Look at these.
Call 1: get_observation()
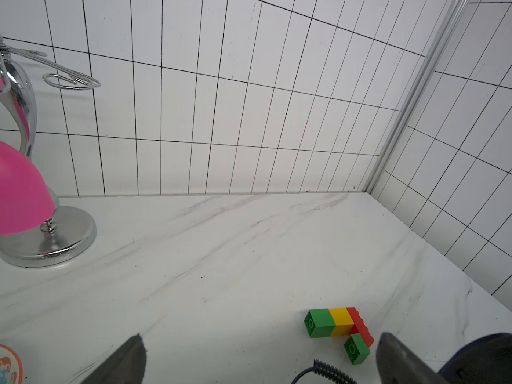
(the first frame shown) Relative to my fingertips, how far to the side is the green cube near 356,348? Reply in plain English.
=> Close to 17.0 centimeters to the right.
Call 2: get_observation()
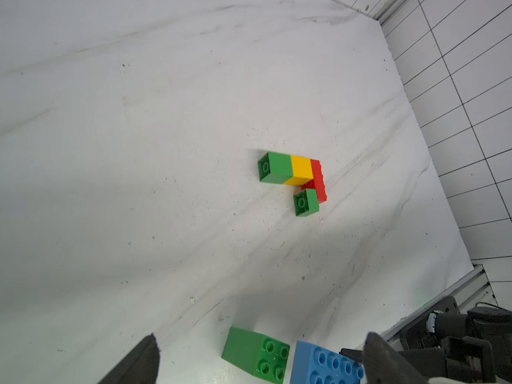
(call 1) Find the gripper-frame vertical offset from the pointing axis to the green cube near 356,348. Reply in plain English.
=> Should be 28.8 centimeters down.
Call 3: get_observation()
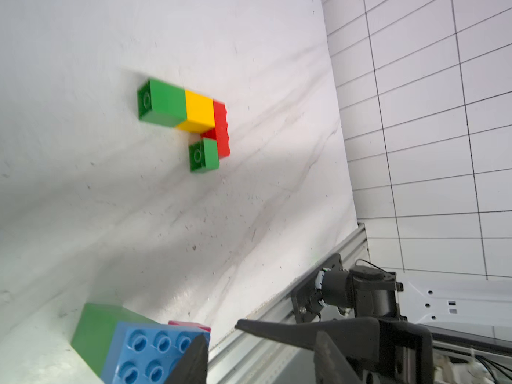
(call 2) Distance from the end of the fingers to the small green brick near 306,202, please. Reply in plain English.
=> Around 28.8 centimeters, I'd say.
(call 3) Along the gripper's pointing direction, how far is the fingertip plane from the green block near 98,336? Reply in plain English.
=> It's 5.7 centimeters.
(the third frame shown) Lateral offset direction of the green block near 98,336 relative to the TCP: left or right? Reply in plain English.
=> It's left for the green block near 98,336.
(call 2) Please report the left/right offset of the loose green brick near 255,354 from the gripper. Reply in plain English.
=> That's 0.5 centimeters to the right.
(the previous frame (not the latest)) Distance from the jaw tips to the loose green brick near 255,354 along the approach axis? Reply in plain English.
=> It's 7.8 centimeters.
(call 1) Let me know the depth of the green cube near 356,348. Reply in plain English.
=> The depth is 40.1 centimeters.
